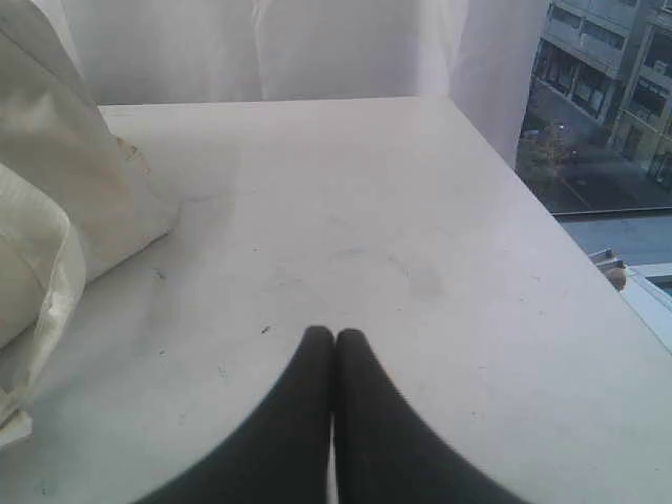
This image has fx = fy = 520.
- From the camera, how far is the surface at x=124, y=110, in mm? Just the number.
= 702
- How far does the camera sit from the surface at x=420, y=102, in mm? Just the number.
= 722
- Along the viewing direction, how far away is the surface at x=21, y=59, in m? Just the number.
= 0.313
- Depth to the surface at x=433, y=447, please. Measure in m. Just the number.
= 0.073
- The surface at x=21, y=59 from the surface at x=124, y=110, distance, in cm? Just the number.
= 40.4
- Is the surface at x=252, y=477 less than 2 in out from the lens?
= No
